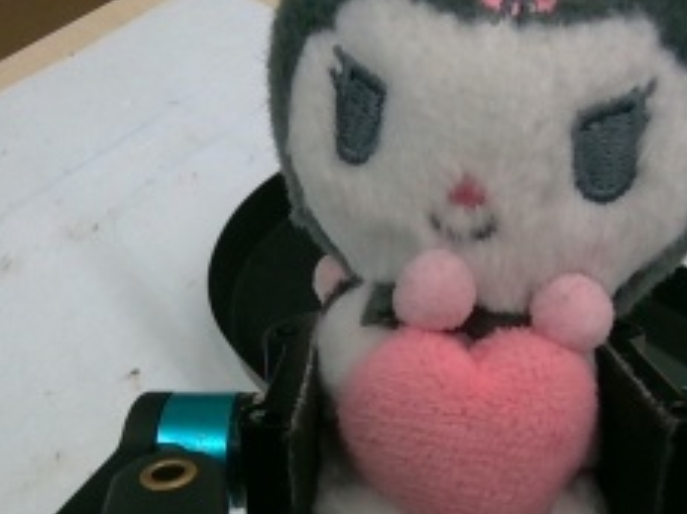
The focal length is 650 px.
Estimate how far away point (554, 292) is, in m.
0.079
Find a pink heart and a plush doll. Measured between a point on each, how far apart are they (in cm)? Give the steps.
Pink heart: pixel (465, 417), depth ≈ 7.5 cm
Plush doll: pixel (513, 117), depth ≈ 7.0 cm
Gap in the image plane ≈ 3.3 cm
Depth gap = 7.5 − 7.0 = 0.5 cm
Distance = √(gap in the image plane² + depth gap²) = √(3.3² + 0.5²) = 3.3 cm
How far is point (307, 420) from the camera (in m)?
0.080
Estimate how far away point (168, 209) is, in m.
0.377
